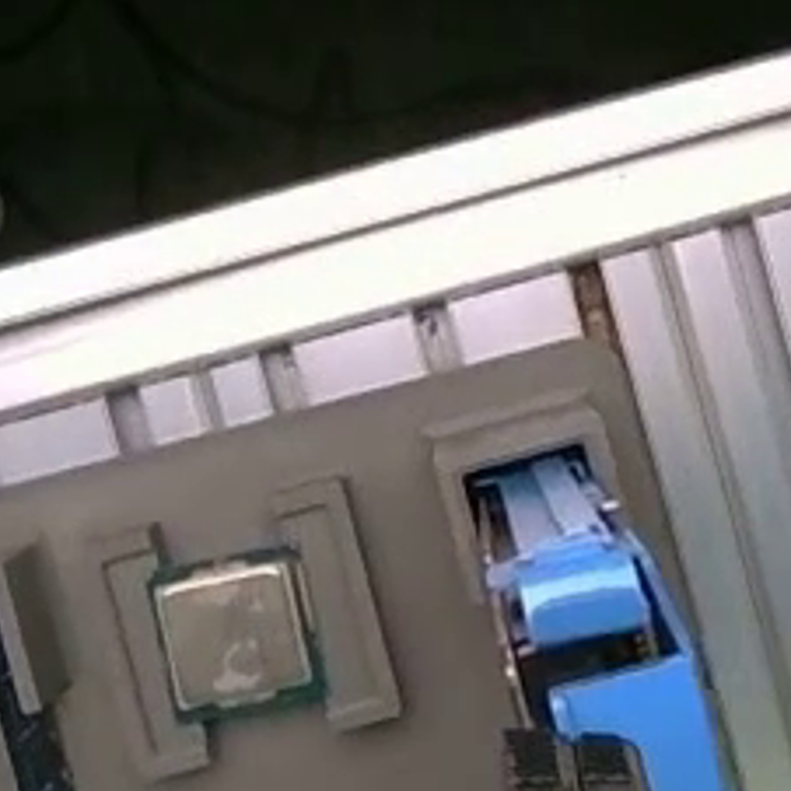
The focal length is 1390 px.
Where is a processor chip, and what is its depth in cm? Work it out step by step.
Position in the image: (229, 638)
Edges: (162, 649), (303, 621)
Span in pixels = √((303 - 162)² + (649 - 621)²) = 144 px
True span ≈ 3.4 cm
Depth = focal length × true span / span in pixels = 1390 × 3.4 / 144 = 32.8 cm
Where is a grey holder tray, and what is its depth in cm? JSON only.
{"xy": [425, 418], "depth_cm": 33.9}
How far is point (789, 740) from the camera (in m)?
0.349
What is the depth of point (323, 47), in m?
1.171
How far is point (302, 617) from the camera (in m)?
0.327
